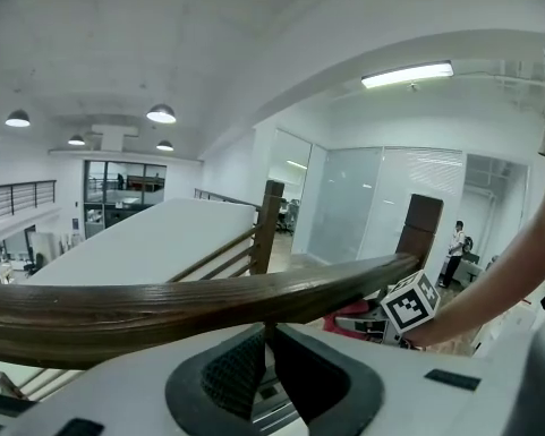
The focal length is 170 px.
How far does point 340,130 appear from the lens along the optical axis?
3394mm

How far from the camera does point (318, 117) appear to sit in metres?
3.433

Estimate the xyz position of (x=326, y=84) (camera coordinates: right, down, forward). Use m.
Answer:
(0.465, -1.185, 1.298)

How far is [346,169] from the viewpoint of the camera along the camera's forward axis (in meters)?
3.317

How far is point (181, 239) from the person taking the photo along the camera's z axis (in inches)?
60.91

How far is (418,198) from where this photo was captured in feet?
2.187

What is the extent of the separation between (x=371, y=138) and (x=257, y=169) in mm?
2161

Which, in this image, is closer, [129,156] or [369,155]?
[369,155]

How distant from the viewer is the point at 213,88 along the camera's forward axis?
3638mm

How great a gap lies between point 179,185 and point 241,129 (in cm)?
533.5

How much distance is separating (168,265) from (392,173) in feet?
11.227

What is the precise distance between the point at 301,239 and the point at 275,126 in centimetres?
242.4

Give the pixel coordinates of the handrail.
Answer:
(135, 308)

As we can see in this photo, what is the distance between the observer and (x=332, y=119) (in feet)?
11.786

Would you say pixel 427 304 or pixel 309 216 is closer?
pixel 427 304

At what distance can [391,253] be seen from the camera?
2.414m

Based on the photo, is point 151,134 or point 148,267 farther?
point 151,134

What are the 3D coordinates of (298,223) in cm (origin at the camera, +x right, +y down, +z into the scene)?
(57.4, 12.0, 375.6)
